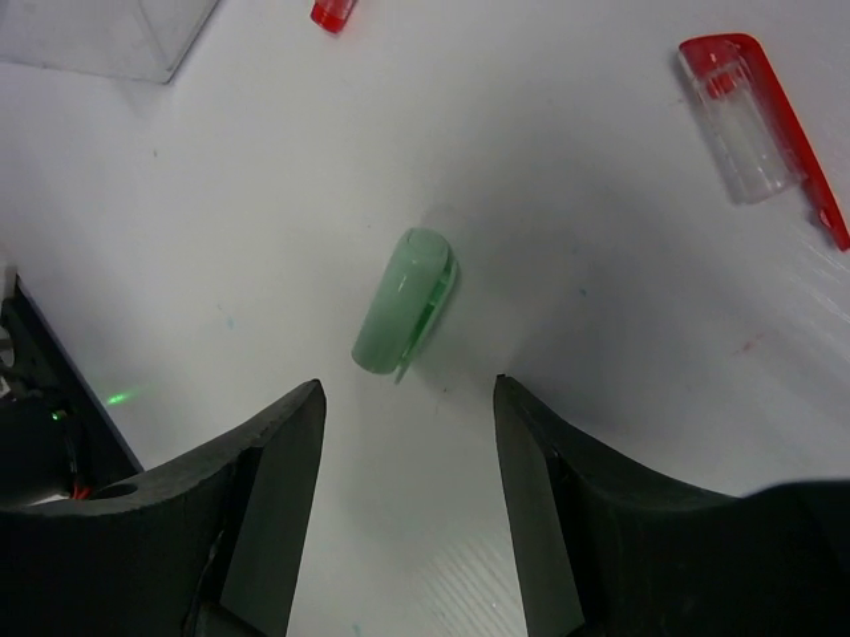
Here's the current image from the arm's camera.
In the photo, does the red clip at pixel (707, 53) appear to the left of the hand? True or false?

false

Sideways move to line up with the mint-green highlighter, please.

Looks like 0.3 centimetres right.

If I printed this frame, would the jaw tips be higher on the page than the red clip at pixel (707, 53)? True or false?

False.

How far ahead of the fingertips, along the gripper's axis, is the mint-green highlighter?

That'd be 1.7 centimetres.

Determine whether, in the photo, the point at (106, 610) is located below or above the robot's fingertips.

In the photo, the point at (106, 610) is below the robot's fingertips.

